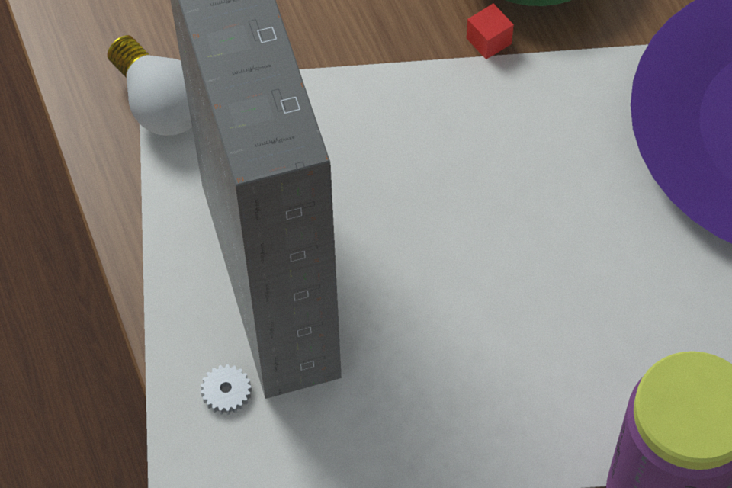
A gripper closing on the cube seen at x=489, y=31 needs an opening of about 0.04 m.
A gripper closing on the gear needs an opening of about 0.03 m.
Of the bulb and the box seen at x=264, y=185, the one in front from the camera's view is the box.
